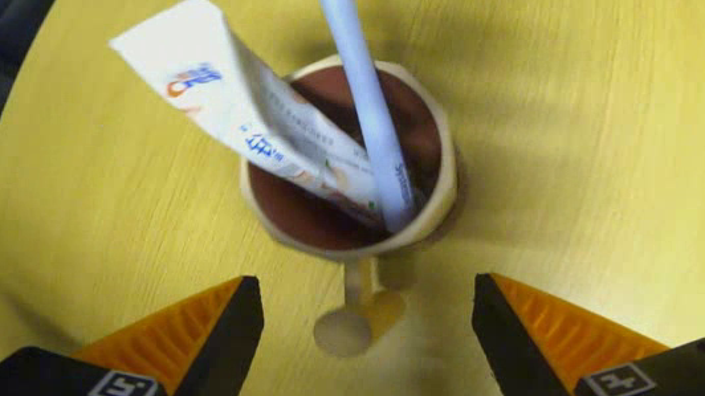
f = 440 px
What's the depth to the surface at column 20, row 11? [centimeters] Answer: It's about 50.4 centimeters away.
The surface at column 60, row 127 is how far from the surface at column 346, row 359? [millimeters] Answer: roughly 341 millimeters
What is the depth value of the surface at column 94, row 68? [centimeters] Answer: Estimated at 32.9 centimeters.
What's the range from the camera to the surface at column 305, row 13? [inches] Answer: Roughly 10.7 inches from the viewpoint.
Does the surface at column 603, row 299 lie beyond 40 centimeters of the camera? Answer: no
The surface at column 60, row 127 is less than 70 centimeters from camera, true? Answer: yes
